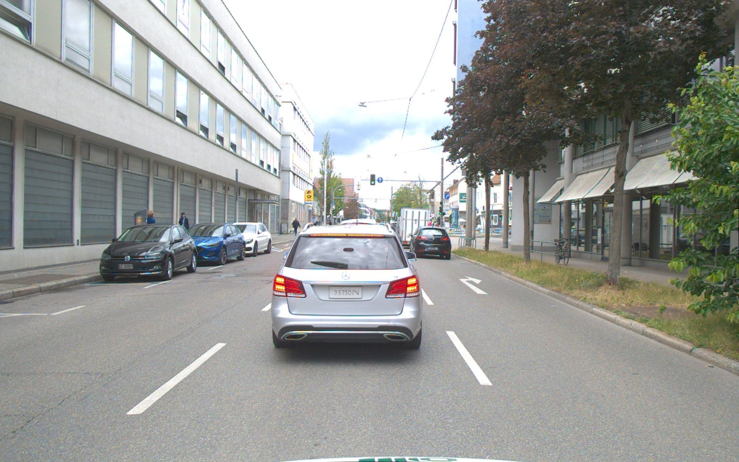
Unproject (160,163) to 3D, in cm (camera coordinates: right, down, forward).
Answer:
(-977, -276, 2822)

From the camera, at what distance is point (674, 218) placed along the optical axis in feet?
26.9

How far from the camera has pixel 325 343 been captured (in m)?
6.66

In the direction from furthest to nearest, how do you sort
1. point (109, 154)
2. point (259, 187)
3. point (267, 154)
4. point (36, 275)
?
point (267, 154)
point (259, 187)
point (109, 154)
point (36, 275)

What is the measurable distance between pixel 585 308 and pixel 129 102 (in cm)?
1733

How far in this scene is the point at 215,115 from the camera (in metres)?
34.8

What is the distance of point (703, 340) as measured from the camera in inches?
325

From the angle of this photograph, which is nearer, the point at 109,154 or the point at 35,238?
the point at 35,238

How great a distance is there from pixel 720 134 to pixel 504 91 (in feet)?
52.2

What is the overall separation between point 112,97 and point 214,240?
18.5 ft

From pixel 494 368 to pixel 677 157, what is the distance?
404 cm

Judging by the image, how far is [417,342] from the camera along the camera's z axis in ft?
24.3

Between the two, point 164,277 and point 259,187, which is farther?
point 259,187

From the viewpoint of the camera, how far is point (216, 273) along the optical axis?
19.3 meters

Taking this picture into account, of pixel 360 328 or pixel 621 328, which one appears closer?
pixel 360 328

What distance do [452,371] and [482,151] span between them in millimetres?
18722

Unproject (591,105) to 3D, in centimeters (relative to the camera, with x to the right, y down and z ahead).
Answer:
(721, -387, 2074)

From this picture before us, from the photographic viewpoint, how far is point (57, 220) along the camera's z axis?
19.2 m

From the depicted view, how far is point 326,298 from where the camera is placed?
6804mm

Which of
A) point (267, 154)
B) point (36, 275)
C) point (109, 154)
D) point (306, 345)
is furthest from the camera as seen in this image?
point (267, 154)

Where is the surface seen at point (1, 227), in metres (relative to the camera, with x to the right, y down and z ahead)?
(-9.84, 0.01, 16.34)

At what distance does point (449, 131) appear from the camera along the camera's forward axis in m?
33.1

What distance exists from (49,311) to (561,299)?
408 inches
